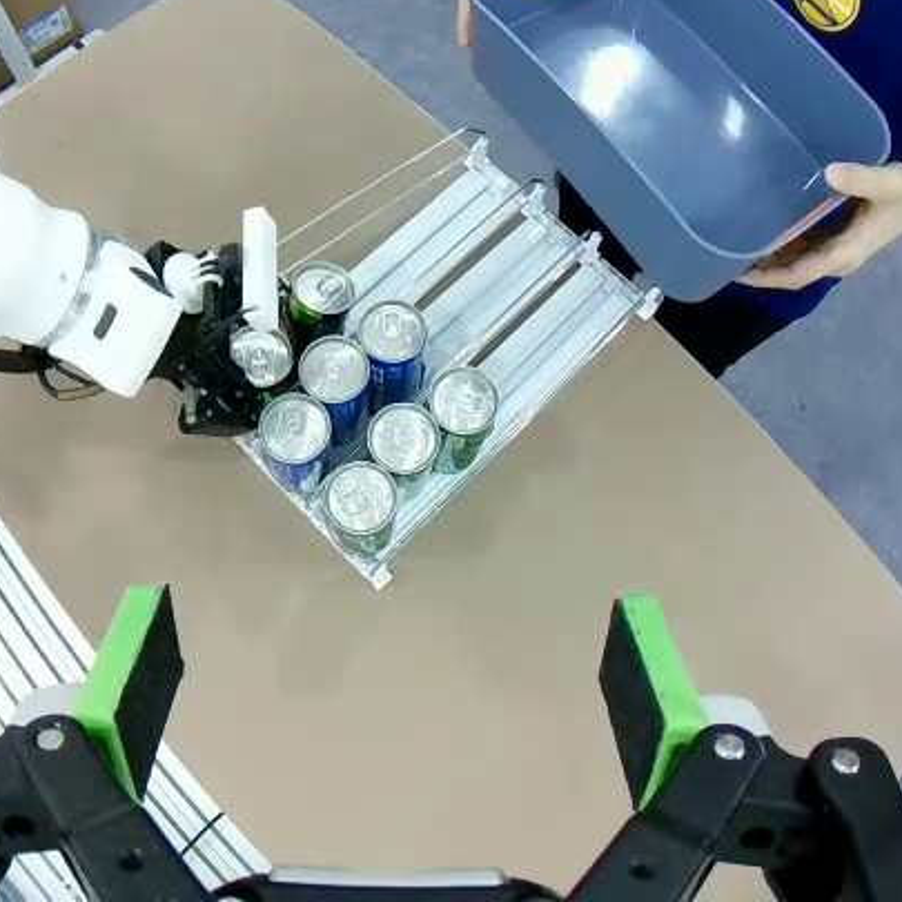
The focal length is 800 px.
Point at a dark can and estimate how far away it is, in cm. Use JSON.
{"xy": [390, 328], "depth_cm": 59.7}
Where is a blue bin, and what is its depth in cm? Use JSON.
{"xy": [687, 105], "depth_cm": 56.6}
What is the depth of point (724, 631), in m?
0.655
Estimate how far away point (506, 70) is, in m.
0.520
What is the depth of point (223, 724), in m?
0.633
